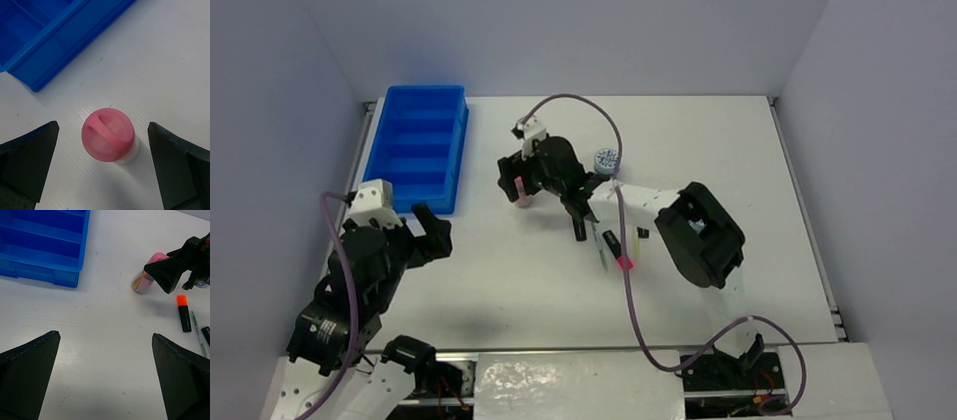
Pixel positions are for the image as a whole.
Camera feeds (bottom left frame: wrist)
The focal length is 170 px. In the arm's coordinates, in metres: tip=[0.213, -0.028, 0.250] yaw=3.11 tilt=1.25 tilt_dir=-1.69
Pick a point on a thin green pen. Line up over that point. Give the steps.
Thin green pen: at (198, 334)
Where the gripper would land: (78, 362)
Gap right in the picture ≈ 0.318 m
Gap up in the picture ≈ 0.083 m
Picture right, in the arm's axes = (cos(yaw), sin(yaw)) = (cos(3.11), sin(3.11)) = (-1.000, 0.032)
Picture up, in the arm's axes = (-sin(yaw), cos(yaw)) = (-0.032, -1.000)
Move = gap right · picture right + gap up · picture up = 0.318 · (-1.000, 0.032) + 0.083 · (-0.032, -1.000) = (-0.321, -0.073) m
New position = tip + move = (0.213, -0.028) + (-0.321, -0.073) = (-0.108, -0.101) m
Length of the move = √((-0.321)² + (-0.073)²) = 0.329 m
Already lined up (within 0.02 m)? 0.329 ≥ 0.02, so no
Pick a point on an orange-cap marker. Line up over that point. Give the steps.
Orange-cap marker: at (184, 313)
Where the gripper would land: (78, 362)
Gap right in the picture ≈ 0.270 m
Gap up in the picture ≈ 0.135 m
Picture right, in the arm's axes = (cos(yaw), sin(yaw)) = (cos(3.11), sin(3.11)) = (-1.000, 0.032)
Picture up, in the arm's axes = (-sin(yaw), cos(yaw)) = (-0.032, -1.000)
Move = gap right · picture right + gap up · picture up = 0.270 · (-1.000, 0.032) + 0.135 · (-0.032, -1.000) = (-0.274, -0.126) m
New position = tip + move = (0.213, -0.028) + (-0.274, -0.126) = (-0.061, -0.154) m
Length of the move = √((-0.274)² + (-0.126)²) = 0.302 m
Already lined up (within 0.02 m)? 0.302 ≥ 0.02, so no
